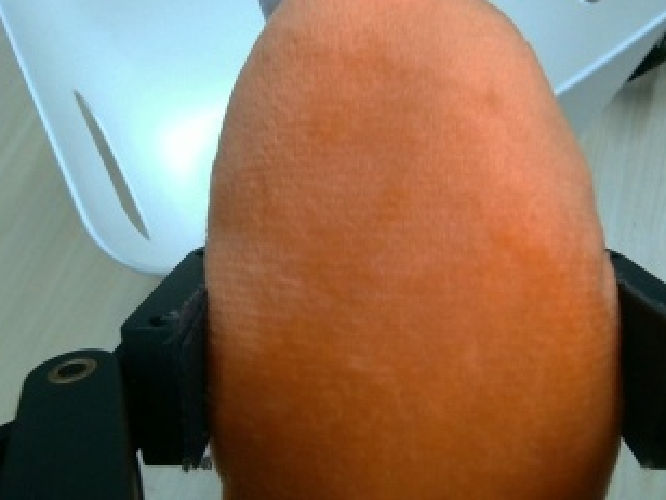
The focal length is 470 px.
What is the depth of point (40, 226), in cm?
31.3
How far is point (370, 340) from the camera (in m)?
0.064
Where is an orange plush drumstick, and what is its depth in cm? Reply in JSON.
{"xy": [414, 343], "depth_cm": 6.4}
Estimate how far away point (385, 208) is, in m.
0.066
